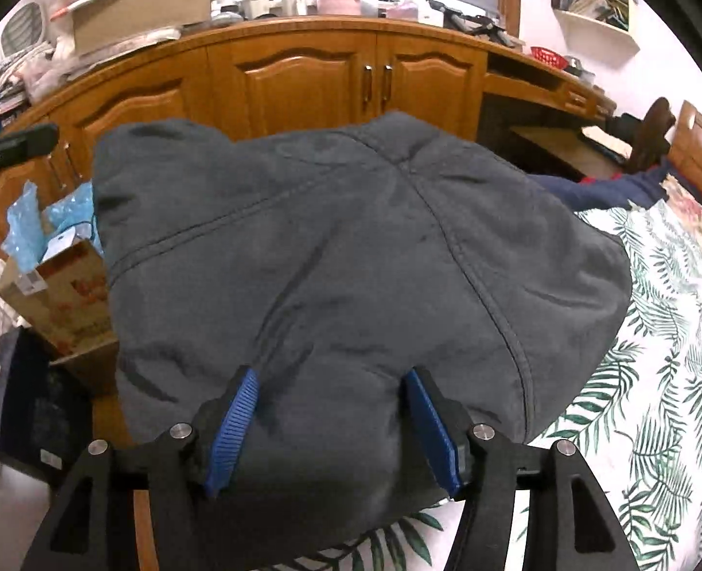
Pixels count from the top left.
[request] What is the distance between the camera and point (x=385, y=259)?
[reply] About 14 cm.
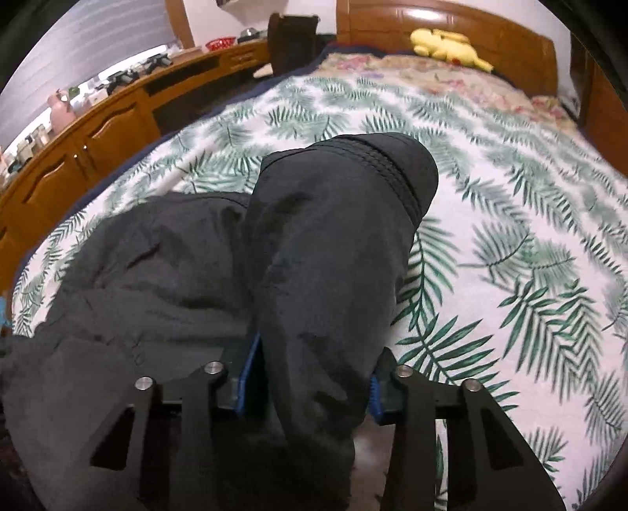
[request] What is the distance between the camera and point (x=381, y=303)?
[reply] About 10 cm.
